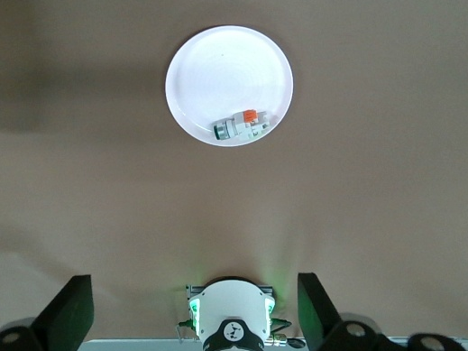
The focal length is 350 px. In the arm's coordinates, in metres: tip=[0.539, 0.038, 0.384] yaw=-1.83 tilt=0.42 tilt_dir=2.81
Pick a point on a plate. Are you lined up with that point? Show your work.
Plate: pixel (230, 69)
Spot straight below the gripper: (216, 55)
Error right in the picture: about 0.020 m
Error up in the picture: about -0.021 m
Picture right, in the arm's axes = (cos(yaw), sin(yaw)) = (cos(-1.83), sin(-1.83)) = (-0.256, -0.967)
Picture up, in the arm's axes = (-sin(yaw), cos(yaw)) = (0.967, -0.256)
Move = error right * picture right + error up * picture up = 0.020 * (-0.256, -0.967) + (-0.021) * (0.967, -0.256) = (-0.025, -0.014) m
New position = tip + move = (0.539, 0.038) + (-0.025, -0.014) = (0.514, 0.024) m
Length of the move = sqrt((-0.025)^2 + (-0.014)^2) = 0.029 m
Lined up (within 0.02 m)? 0.029 >= 0.02, so no
